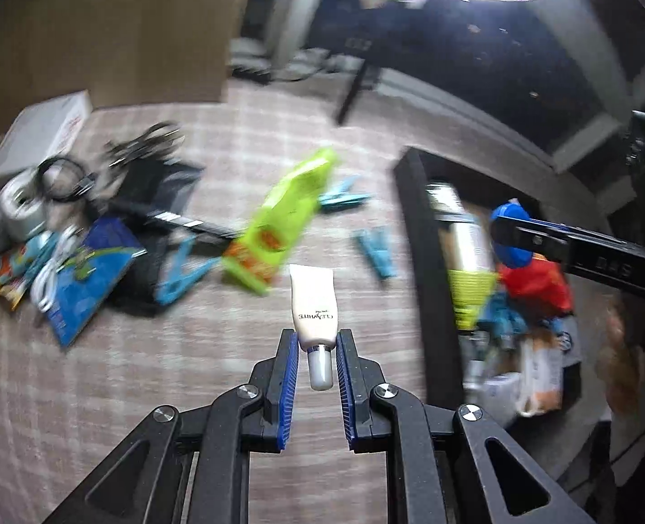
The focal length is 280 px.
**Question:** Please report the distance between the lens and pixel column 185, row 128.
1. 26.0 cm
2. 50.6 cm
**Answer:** 1. 26.0 cm

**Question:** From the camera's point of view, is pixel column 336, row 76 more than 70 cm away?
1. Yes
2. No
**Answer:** 2. No

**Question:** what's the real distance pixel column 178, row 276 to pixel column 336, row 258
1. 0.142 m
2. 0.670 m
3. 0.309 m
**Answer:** 1. 0.142 m

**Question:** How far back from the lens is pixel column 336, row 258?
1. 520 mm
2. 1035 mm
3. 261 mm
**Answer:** 3. 261 mm

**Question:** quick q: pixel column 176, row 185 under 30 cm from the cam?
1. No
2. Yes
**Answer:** 2. Yes

